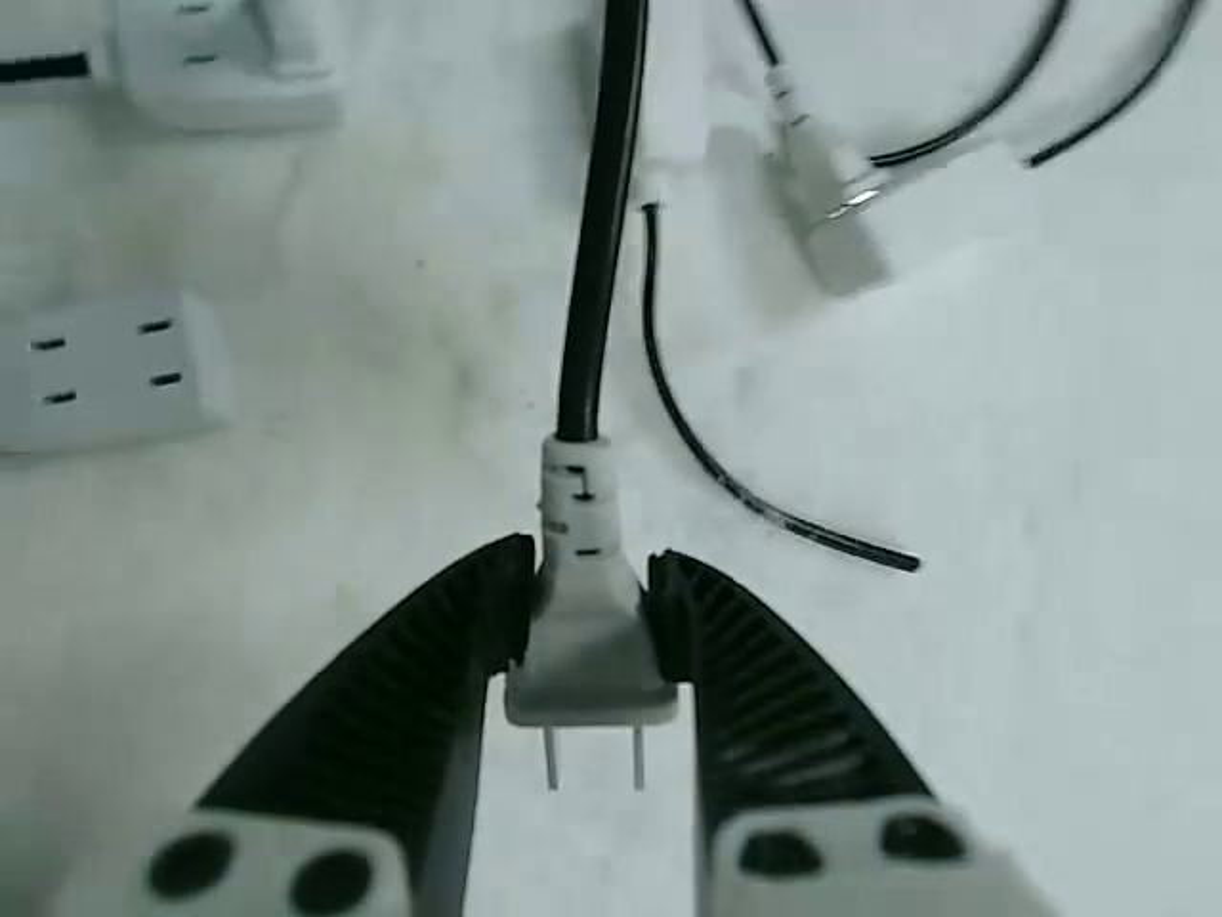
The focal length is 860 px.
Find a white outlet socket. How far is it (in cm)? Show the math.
Position in the image: (115, 367)
Opposite edges: (99, 298), (119, 446)
Size in the image = √((119 - 99)² + (446 - 298)²) = 149 px
Real size ≈ 3.4 cm
Distance from the camera = focal length · real size / size in the image = 860 · 3.4 / 149 = 19.6 cm
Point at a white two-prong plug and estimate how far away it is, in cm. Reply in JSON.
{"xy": [590, 660], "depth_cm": 12.1}
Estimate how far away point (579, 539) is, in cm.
12.1
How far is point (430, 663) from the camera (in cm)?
10.4
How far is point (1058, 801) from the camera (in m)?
0.23
